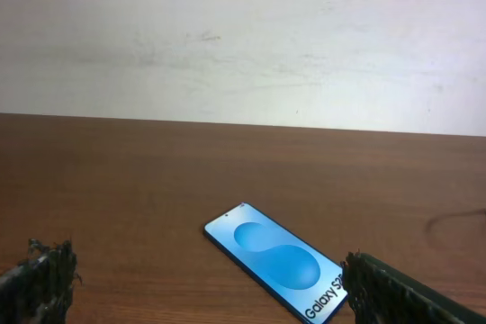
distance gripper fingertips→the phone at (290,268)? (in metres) 0.226 metres
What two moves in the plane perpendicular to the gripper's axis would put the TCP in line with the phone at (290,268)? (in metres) right 0.076 metres, down 0.154 metres
